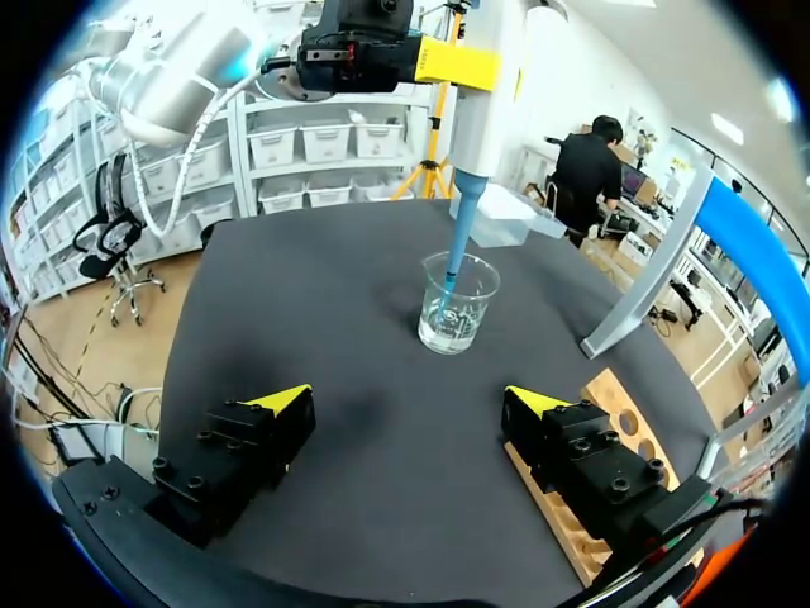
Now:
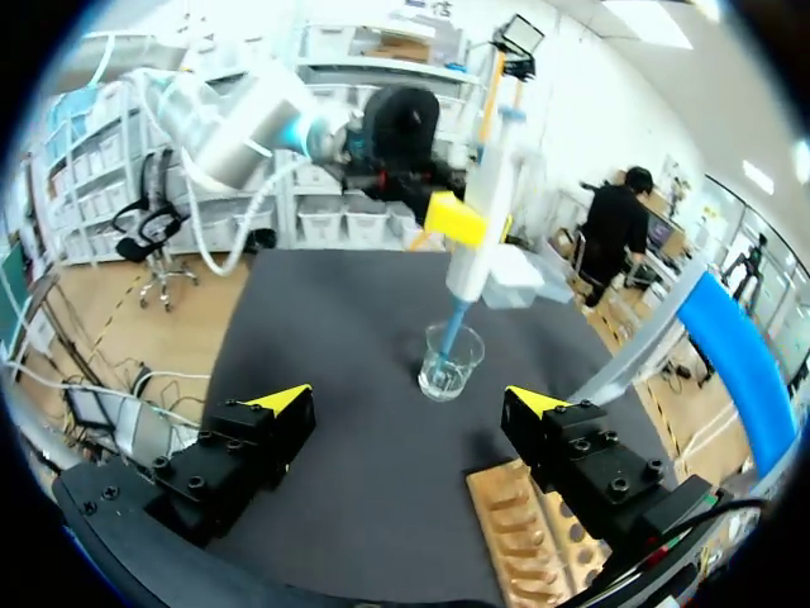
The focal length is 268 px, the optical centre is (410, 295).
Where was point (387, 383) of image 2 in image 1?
[383, 341]
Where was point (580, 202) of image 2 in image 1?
[546, 155]
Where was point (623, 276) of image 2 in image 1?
[596, 228]
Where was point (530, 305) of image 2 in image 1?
[523, 243]
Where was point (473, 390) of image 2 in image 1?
[488, 337]
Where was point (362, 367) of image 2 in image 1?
[348, 328]
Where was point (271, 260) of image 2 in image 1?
[229, 229]
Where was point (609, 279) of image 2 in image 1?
[586, 228]
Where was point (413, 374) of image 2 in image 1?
[411, 327]
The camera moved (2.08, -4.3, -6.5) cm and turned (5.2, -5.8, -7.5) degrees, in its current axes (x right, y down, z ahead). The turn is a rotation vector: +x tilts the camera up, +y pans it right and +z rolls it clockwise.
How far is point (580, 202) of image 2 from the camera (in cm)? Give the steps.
Match in image 1: (546, 155)
Lens distortion: too large to triangulate
Depth ≈ 183.0 cm
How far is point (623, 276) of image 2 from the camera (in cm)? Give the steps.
Match in image 1: (596, 228)
Lens distortion: too large to triangulate
Depth ≈ 221.7 cm
